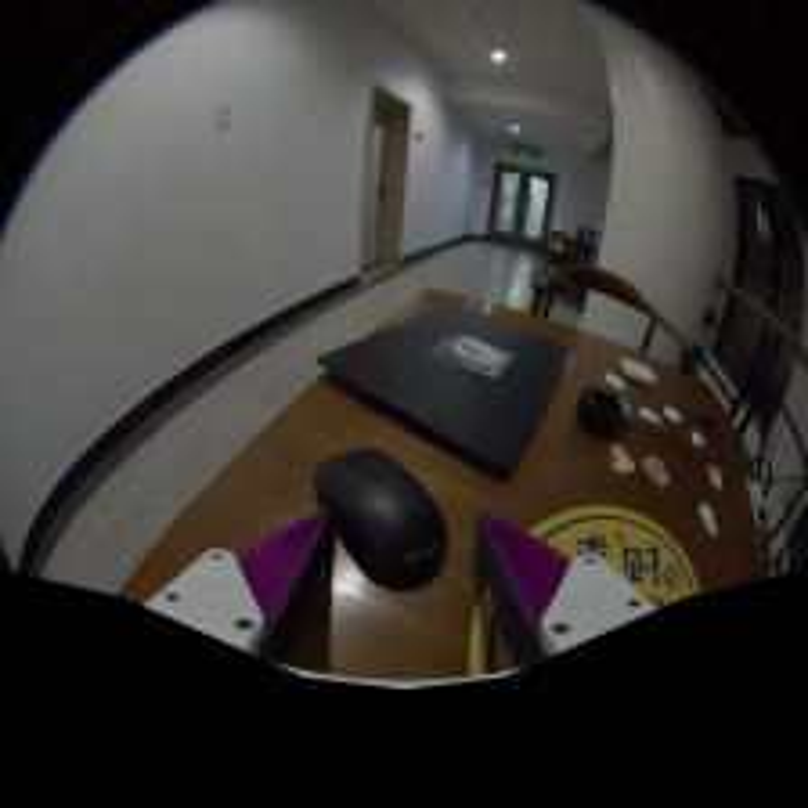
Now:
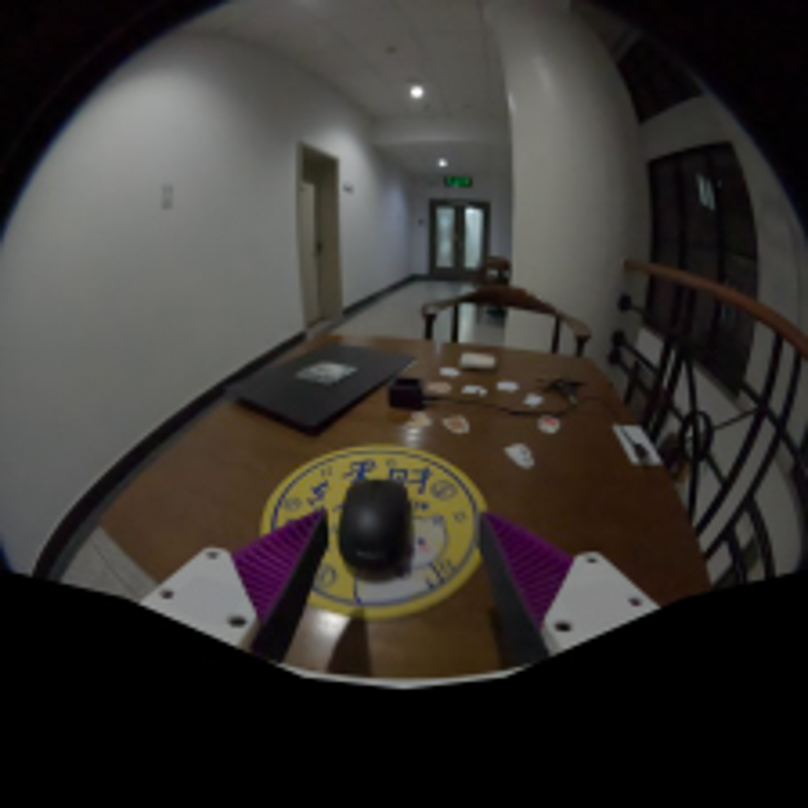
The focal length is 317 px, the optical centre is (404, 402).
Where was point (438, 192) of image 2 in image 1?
[505, 157]
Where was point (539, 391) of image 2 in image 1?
[697, 427]
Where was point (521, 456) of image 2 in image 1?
[709, 520]
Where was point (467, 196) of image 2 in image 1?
[533, 165]
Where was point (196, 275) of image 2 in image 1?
[248, 205]
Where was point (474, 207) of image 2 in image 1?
[540, 177]
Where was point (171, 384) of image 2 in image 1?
[207, 321]
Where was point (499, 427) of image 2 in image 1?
[684, 476]
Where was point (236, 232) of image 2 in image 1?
[298, 164]
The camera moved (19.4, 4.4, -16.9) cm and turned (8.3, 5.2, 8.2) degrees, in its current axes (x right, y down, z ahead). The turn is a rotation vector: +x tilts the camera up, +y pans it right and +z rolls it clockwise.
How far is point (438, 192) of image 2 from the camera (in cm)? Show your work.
Match in image 1: (505, 157)
Lens distortion: too large to triangulate
Depth ≈ 585.7 cm
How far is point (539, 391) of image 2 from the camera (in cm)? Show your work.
Match in image 1: (697, 427)
Lens distortion: too large to triangulate
Depth ≈ 53.5 cm
